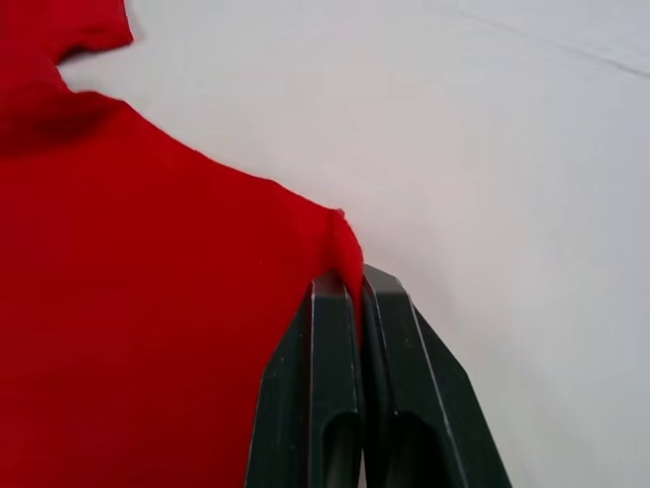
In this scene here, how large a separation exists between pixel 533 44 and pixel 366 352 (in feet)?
0.658

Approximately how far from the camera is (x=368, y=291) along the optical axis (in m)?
0.074

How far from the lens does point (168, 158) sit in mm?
158

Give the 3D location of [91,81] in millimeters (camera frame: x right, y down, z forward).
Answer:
(-128, -87, 216)

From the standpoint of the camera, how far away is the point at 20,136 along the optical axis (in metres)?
0.164

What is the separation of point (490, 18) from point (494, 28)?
0.034 feet

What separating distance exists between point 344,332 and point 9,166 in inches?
6.60

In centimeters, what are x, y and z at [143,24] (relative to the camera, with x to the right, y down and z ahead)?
(-11.3, -13.4, 24.5)

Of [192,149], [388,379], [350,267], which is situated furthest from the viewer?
[192,149]

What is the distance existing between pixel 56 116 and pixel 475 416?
19.3 cm

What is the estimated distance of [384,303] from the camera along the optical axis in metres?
0.070

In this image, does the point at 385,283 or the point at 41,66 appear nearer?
the point at 385,283

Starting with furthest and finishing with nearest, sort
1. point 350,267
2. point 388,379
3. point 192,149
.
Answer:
point 192,149 > point 350,267 > point 388,379

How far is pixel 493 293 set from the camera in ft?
0.403

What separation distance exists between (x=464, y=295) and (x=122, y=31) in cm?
23.3

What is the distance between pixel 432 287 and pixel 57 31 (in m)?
0.236

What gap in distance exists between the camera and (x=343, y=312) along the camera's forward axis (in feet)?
0.225

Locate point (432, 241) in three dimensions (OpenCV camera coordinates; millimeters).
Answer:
(36, 0, 135)

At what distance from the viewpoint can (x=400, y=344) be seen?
63 mm

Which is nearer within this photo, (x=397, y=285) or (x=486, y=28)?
(x=397, y=285)

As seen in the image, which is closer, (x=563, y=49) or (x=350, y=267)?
(x=350, y=267)

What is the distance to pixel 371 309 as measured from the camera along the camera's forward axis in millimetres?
70

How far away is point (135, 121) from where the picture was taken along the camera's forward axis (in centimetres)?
17.2
